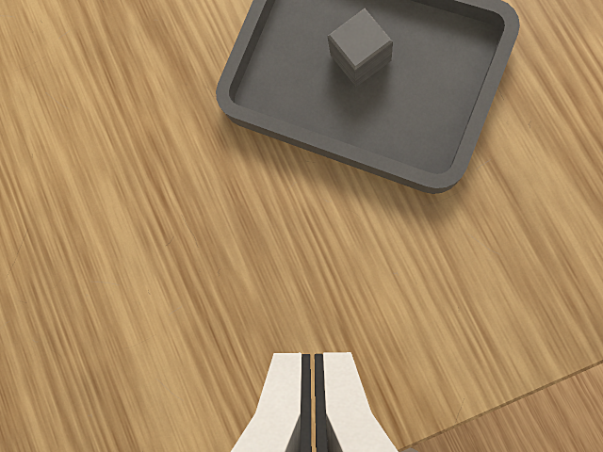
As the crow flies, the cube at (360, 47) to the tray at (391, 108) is 3.7 cm.
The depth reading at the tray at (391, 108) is 27.5 cm.
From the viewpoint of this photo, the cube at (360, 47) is 25.7 cm away.
